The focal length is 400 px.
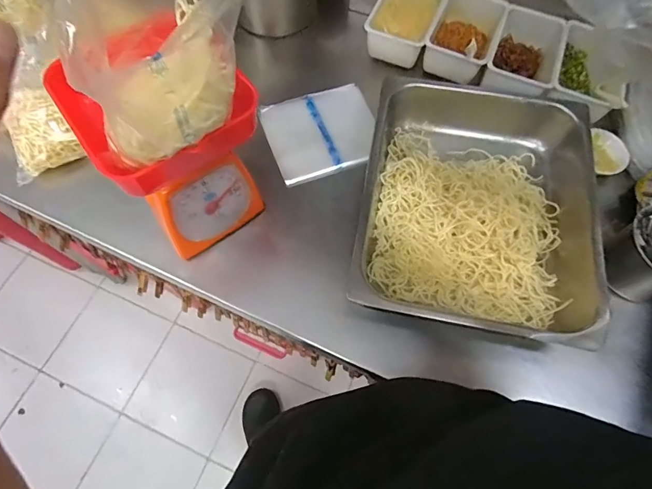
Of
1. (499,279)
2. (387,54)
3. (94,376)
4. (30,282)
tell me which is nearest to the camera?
(499,279)

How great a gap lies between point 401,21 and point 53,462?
1573 mm

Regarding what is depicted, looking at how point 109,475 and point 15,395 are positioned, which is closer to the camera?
point 109,475

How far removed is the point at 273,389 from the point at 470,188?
1.05 m

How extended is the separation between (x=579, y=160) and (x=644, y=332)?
22.2 cm

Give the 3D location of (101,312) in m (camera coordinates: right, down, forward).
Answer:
(-0.779, 0.237, 1.373)

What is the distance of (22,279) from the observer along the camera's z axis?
1564mm

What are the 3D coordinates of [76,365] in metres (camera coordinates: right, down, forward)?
(-0.847, 0.412, 1.340)

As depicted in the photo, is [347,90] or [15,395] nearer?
[347,90]

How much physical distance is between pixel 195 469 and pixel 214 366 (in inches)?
12.58

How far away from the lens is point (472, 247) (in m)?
0.49

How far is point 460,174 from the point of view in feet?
1.75

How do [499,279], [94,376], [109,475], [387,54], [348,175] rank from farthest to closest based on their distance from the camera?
[94,376] > [109,475] > [387,54] > [348,175] > [499,279]

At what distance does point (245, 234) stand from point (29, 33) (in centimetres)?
41.3

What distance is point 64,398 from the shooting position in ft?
4.29

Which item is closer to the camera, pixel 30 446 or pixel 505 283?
pixel 505 283

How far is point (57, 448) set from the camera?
1.27 metres

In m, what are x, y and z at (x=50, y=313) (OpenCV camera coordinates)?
(-1.138, 0.286, 1.624)

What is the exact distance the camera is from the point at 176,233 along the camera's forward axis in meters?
0.45

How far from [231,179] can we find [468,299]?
0.31 metres

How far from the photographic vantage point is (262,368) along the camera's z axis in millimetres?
1352

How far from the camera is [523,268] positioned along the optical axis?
1.575 ft

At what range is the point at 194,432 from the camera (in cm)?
137.4
